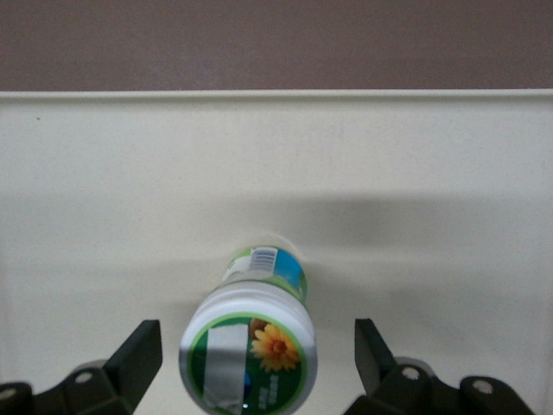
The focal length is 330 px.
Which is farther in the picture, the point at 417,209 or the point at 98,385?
the point at 417,209

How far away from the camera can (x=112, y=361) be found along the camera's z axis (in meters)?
0.107

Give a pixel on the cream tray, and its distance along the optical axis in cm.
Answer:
(130,174), 20.1 cm

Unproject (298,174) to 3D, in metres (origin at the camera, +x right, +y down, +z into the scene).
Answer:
(0.011, -0.020, 0.198)

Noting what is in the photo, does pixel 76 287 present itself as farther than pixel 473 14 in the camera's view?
Yes

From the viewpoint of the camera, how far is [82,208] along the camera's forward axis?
0.205m

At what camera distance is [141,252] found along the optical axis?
0.209 meters

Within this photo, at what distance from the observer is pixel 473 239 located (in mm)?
200

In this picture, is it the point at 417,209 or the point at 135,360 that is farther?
the point at 417,209

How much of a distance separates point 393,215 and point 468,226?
0.046 meters

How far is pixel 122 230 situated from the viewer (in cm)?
20.7

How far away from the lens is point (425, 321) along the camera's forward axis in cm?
20.9

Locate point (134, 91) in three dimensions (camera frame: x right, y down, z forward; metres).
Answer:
(-0.086, -0.069, 0.195)

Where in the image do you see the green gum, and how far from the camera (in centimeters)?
(251, 355), 12.6 centimeters

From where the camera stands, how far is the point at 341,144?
0.638 ft

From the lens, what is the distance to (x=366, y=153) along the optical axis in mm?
195

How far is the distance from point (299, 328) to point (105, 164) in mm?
153

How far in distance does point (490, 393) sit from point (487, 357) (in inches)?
6.13

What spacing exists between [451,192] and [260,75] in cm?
13.1
